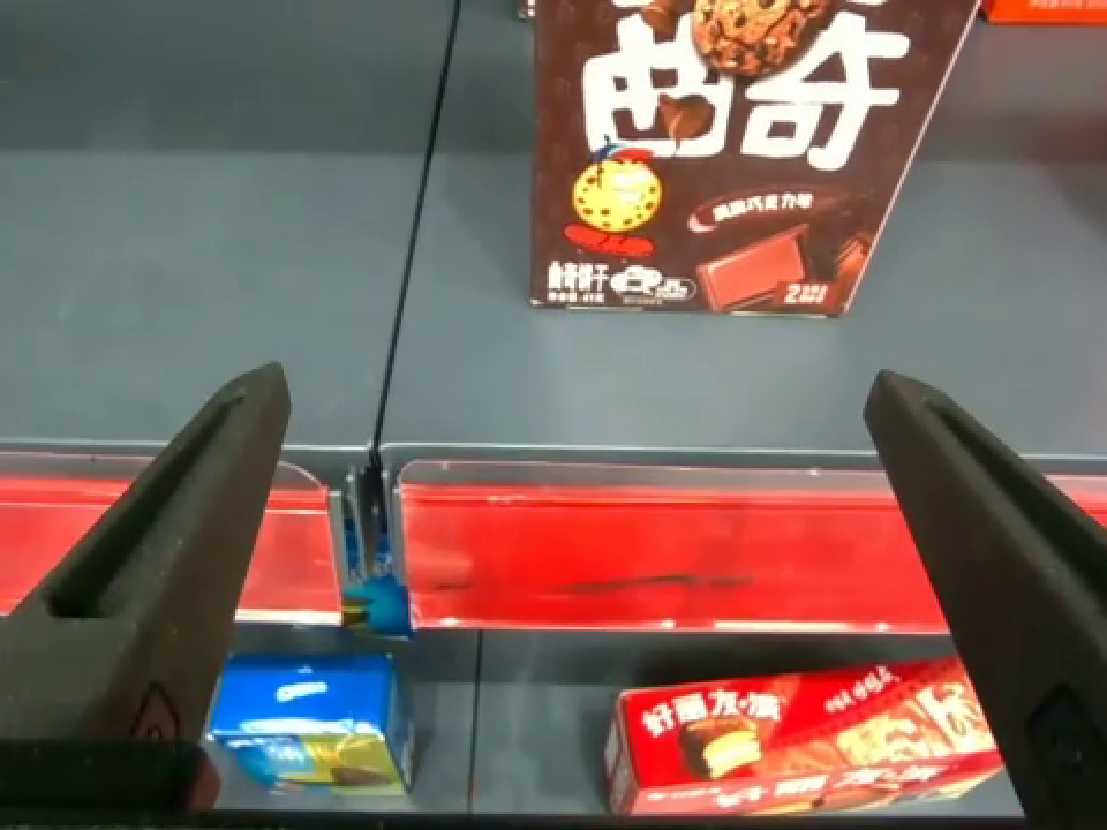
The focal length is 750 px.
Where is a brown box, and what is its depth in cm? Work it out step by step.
Position in the image: (734, 111)
Opposite edges: (538, 150), (910, 158)
Span in the image = √((910 - 538)² + (158 - 150)²) = 372 px
True span ≈ 10.6 cm
Distance = focal length × true span / span in the image = 750 × 10.6 / 372 = 21.4 cm
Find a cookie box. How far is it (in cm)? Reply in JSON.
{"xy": [847, 738], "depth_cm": 48.1}
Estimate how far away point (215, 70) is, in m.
0.323
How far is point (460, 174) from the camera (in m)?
0.284
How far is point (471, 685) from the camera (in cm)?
61.3
